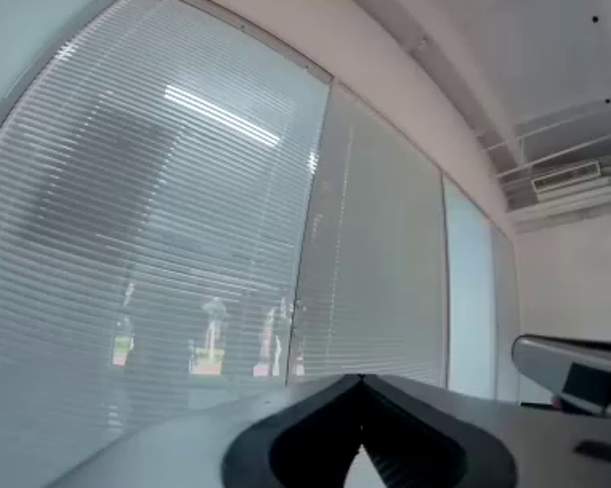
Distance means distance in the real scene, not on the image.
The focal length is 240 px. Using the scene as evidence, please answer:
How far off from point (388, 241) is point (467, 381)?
1.37m

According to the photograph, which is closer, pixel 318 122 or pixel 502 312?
pixel 318 122

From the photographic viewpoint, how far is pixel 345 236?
1.08m

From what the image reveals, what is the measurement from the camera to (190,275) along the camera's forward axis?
720mm

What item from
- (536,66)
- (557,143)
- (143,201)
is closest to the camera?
(143,201)

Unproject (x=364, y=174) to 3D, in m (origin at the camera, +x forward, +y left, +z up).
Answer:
(1.237, -0.308, 0.377)

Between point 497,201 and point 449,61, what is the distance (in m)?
2.03

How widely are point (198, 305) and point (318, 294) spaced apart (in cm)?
44.2

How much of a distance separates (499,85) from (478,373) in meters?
3.09

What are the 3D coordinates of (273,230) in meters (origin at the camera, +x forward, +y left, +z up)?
(0.897, 0.118, 0.050)

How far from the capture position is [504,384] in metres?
1.90

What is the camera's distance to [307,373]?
2.768 ft

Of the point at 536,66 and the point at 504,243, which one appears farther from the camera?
the point at 504,243

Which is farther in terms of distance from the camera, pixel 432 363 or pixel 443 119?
pixel 443 119

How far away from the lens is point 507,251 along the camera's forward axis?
8.569 feet

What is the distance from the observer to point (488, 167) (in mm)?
2788

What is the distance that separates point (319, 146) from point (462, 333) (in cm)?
164.8

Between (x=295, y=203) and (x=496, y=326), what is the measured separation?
245.6cm

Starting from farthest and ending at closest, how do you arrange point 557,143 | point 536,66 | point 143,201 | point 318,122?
point 557,143 > point 536,66 > point 318,122 > point 143,201

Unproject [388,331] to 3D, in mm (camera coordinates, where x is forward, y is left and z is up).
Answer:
(1111, -406, -441)

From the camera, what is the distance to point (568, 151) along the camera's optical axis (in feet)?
6.87

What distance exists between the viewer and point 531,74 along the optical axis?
1625mm

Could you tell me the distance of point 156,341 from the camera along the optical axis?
627 millimetres
